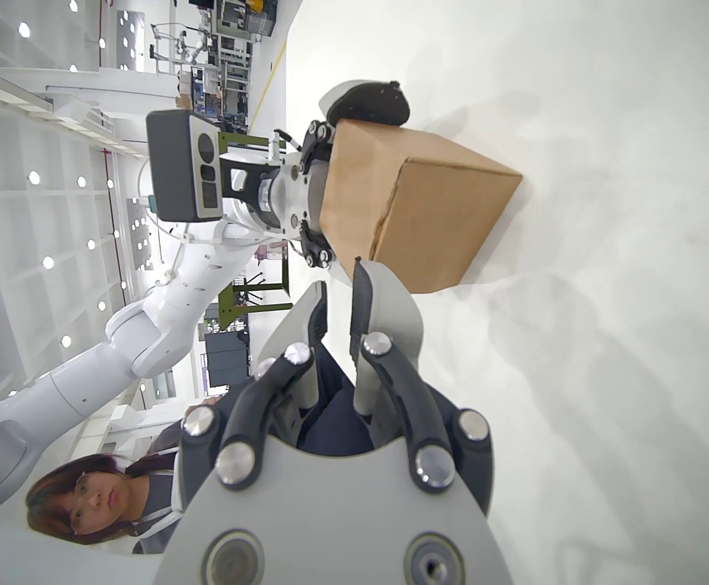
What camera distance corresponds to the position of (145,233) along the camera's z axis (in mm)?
5574

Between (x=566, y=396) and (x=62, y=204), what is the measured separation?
6680 mm

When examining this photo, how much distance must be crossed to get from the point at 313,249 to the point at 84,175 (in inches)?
283.58

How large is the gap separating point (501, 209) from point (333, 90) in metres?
0.125

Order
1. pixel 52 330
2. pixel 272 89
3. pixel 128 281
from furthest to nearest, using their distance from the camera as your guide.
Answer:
pixel 128 281 → pixel 52 330 → pixel 272 89

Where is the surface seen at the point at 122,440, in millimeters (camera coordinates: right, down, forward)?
(-3901, 2823, 4406)

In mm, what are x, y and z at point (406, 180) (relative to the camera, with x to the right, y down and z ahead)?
(29, -46, 121)

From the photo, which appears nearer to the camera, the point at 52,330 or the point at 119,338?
the point at 119,338

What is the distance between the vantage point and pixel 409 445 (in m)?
0.061

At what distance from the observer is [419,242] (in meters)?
0.146

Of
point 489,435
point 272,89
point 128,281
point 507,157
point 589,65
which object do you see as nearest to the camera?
point 489,435

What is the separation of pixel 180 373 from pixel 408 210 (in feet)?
21.884

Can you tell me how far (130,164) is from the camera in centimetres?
547.7

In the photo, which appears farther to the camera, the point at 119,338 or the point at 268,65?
the point at 268,65

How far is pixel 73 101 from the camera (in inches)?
144.91

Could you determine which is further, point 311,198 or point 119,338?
point 119,338

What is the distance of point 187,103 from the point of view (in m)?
4.444

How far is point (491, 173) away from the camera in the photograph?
0.131m

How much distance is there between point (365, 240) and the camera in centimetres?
14.9

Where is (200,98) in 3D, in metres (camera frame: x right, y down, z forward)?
(-2.488, -3.174, 4.436)

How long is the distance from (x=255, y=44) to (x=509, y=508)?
17.313 ft

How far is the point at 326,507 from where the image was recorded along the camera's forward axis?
51 millimetres

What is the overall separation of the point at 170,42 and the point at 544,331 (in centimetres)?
635.2
